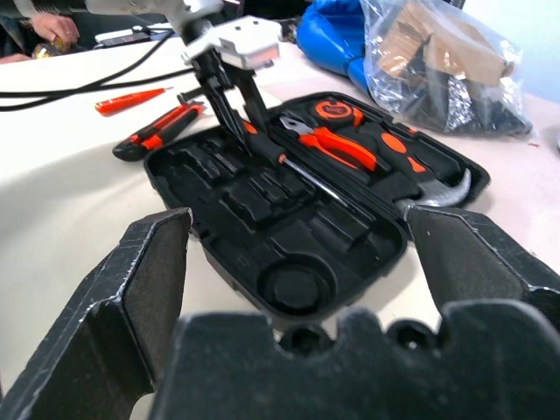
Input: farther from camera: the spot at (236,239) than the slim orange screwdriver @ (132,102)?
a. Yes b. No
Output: b.
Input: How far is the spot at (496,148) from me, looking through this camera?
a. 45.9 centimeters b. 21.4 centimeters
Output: a.
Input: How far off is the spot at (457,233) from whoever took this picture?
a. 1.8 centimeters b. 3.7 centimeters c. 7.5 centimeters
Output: c.
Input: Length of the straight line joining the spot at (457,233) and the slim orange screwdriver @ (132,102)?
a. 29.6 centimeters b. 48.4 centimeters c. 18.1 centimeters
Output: b.
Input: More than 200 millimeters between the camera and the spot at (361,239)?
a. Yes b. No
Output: a.
